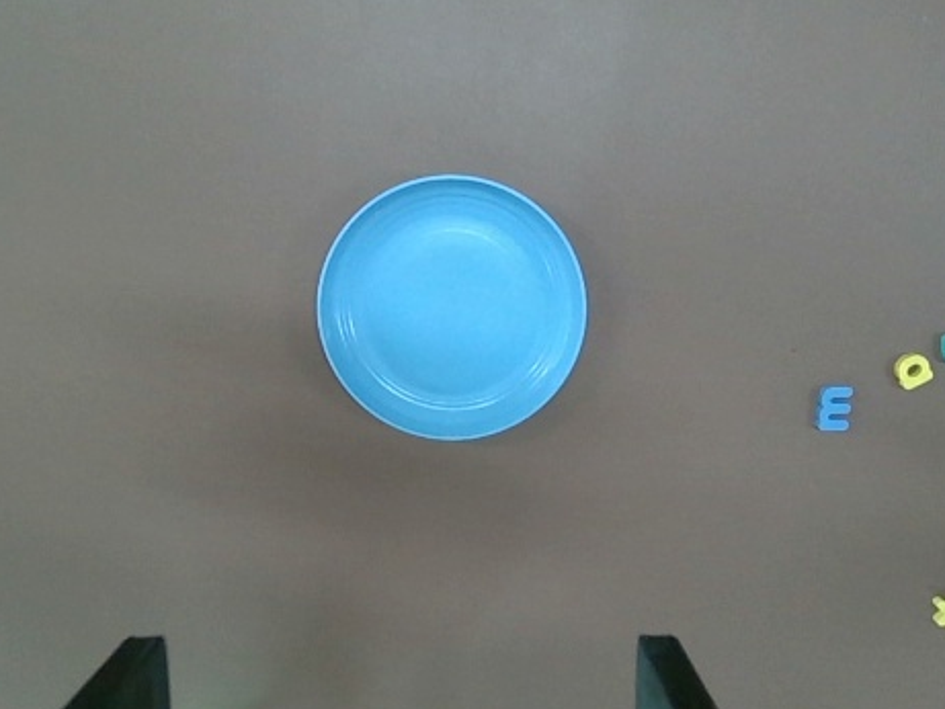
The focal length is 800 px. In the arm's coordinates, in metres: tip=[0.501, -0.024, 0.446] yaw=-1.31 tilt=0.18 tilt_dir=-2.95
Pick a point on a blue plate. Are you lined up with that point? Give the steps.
Blue plate: pixel (452, 294)
Going straight down, the gripper lands at: (447, 280)
Offset right in the image: about 0.003 m
Offset up in the image: about -0.011 m
Image right, in the arm's axes = (cos(yaw), sin(yaw)) = (cos(-1.31), sin(-1.31)) = (0.258, -0.966)
Image up, in the arm's axes = (-sin(yaw), cos(yaw)) = (0.966, 0.258)
Move = offset right * image right + offset up * image up = 0.003 * (0.258, -0.966) + (-0.011) * (0.966, 0.258) = (-0.010, -0.006) m
New position = tip + move = (0.501, -0.024) + (-0.010, -0.006) = (0.491, -0.030) m
Distance to move = sqrt((-0.010)^2 + (-0.006)^2) = 0.012 m
Lined up (within 0.02 m)? 0.012 < 0.02, so yes
